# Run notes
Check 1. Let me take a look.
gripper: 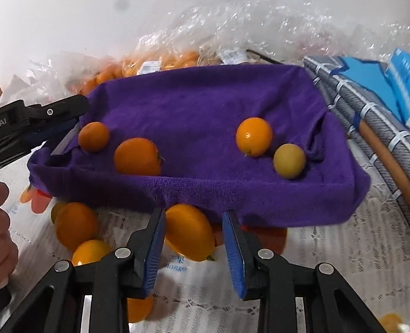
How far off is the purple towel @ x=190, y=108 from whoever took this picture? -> 255 millimetres
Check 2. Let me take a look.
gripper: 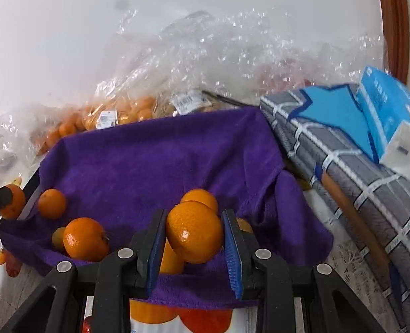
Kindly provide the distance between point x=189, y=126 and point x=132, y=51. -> 232 millimetres
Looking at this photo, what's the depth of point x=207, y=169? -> 217 millimetres
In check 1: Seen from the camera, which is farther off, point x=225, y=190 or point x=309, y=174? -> point x=309, y=174
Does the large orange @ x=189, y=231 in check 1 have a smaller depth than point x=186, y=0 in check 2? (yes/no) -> yes
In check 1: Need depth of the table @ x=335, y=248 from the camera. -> 116 millimetres
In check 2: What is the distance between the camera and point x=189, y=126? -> 266 millimetres
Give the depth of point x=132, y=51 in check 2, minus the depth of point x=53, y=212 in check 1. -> 195 millimetres
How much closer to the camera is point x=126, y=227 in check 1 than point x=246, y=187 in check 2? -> 34 millimetres
